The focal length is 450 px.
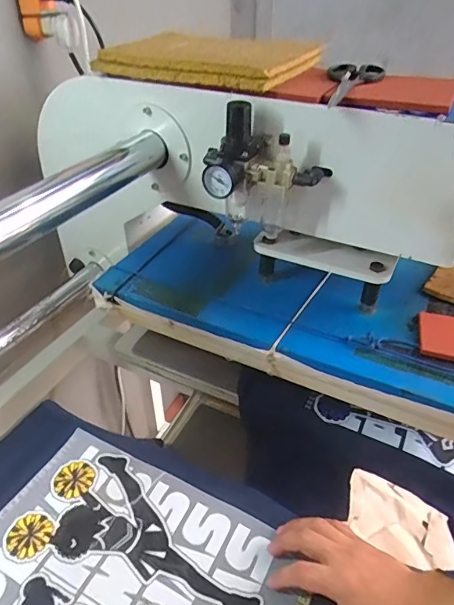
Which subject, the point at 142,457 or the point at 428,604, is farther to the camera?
the point at 142,457

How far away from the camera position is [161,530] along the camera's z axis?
50.2 centimetres

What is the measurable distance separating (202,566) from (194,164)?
0.49 meters

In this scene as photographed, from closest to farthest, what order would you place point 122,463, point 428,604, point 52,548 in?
point 428,604, point 52,548, point 122,463

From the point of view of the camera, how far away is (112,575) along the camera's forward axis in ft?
1.52

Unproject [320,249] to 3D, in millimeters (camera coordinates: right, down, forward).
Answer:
(124, -70, 598)

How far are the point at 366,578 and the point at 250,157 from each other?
0.44m

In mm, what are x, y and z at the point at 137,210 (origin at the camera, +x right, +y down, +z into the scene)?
(-144, -149, 731)

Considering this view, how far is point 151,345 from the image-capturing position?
2.376 feet

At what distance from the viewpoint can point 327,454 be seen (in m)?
0.63

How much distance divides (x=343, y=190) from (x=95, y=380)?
967 millimetres

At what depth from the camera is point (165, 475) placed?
550 millimetres

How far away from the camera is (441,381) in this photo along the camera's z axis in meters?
0.52

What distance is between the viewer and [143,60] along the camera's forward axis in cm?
56.8

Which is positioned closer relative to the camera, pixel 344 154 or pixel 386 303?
pixel 344 154

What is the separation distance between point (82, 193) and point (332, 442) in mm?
514

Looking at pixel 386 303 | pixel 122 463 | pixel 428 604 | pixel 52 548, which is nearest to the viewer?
pixel 428 604

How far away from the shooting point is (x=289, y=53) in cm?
58.0

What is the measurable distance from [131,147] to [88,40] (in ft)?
0.93

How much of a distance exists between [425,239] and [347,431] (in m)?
0.27

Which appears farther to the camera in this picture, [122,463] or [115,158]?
[115,158]

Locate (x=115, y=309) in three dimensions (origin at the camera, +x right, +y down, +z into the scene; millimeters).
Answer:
(-164, 10, 669)

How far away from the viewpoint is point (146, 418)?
1387 millimetres
